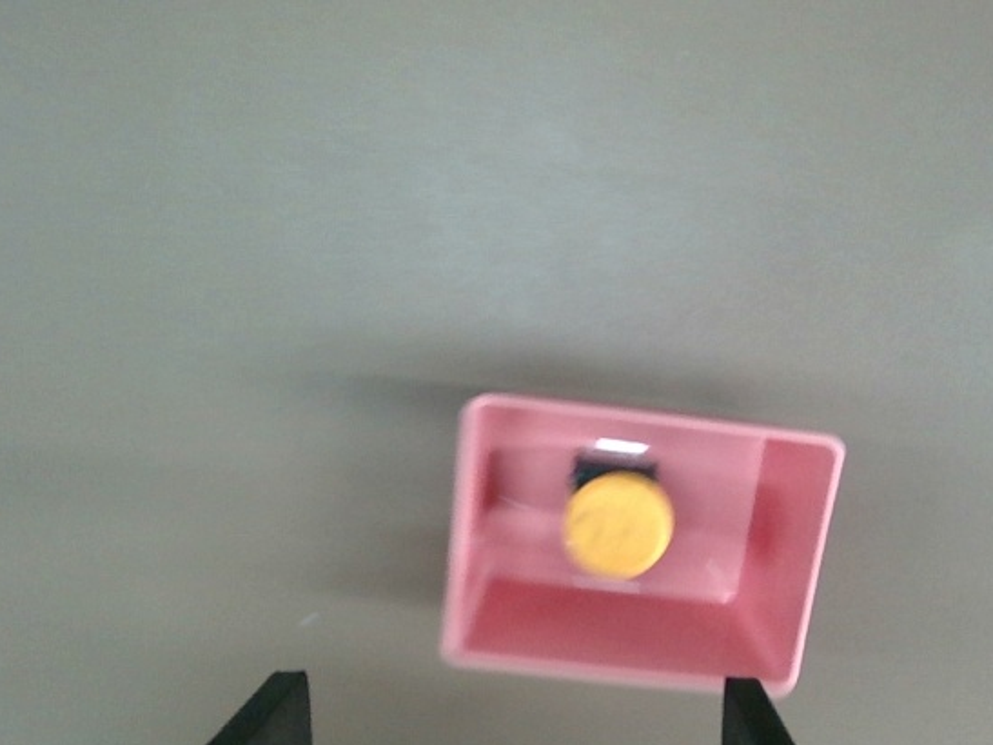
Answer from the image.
Tell me how much farther the gripper must advance to line up with the pink box seen at 719,609. Measure in millimetres. A rough figure will do. Just the number.

178

What is the lateral distance, with direction, from the gripper tips to the yellow button seen at 619,518 (millimetres)? A rough figure will do.

right by 30

Give the lateral move that would center the gripper on the pink box seen at 719,609. Measure in millimetres. A rough figure will do.

right by 87

How far forward along the approach axis does the yellow button seen at 619,518 sit relative to the gripper's fingertips (millimetres)? A rough figure will do. Just the number.

96

